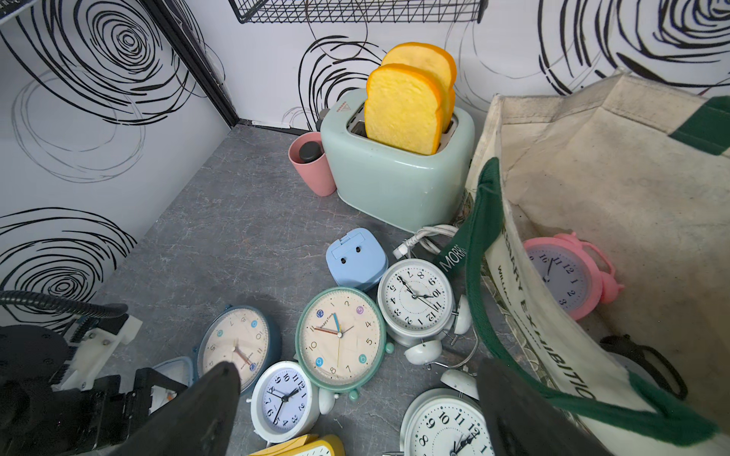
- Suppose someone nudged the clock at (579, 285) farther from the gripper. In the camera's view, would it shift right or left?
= right
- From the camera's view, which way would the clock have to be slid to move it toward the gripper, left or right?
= left
